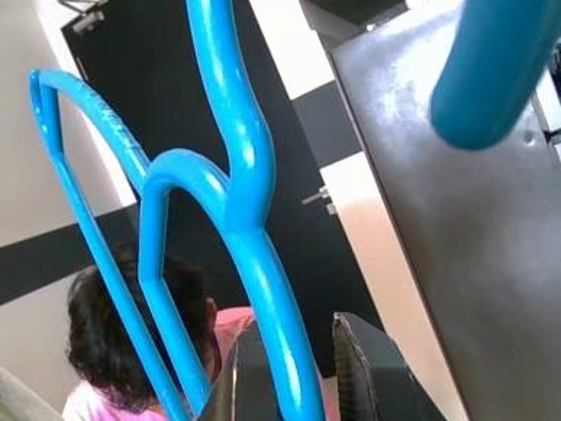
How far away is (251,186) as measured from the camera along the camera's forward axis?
0.08 metres

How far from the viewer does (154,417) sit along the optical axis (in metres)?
0.81

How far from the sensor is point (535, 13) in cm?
7.7

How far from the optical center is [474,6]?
0.08 meters

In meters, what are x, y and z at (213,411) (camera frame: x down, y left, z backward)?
(0.026, 0.009, -0.075)

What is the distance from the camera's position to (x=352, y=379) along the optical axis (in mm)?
83

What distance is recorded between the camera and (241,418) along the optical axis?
2.84 inches

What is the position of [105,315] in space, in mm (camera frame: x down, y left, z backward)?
(130, 218, -717)

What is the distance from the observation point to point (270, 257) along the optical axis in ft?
0.26

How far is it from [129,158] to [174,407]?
0.198 ft

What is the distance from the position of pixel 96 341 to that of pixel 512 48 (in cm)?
70.9

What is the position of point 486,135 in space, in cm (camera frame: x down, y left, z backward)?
(-1.1, -3.1, -9.2)

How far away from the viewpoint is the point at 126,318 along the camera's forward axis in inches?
5.65

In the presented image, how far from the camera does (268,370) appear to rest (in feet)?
0.27
